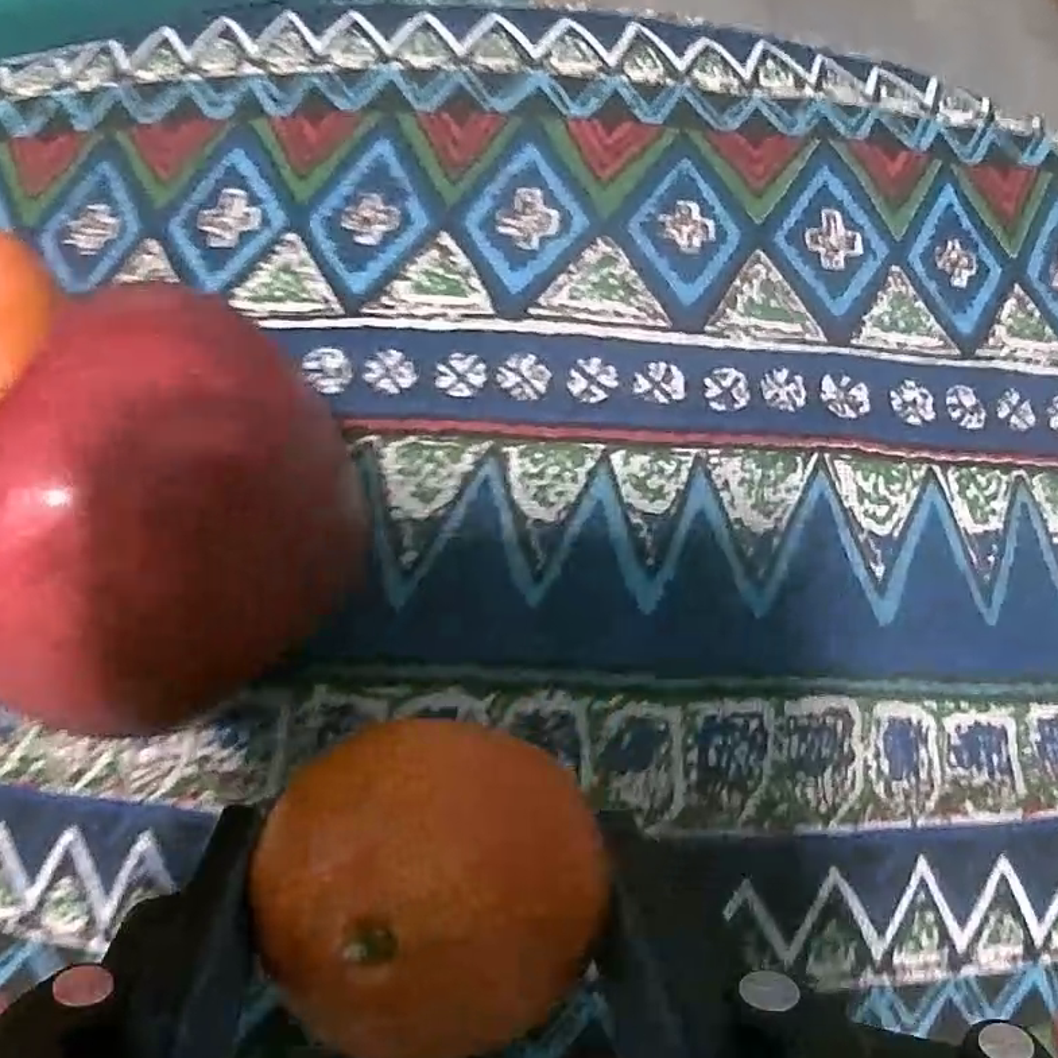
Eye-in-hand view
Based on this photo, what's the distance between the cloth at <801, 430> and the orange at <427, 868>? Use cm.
12.6cm
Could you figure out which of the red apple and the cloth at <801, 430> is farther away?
the cloth
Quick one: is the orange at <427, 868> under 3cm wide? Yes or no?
no
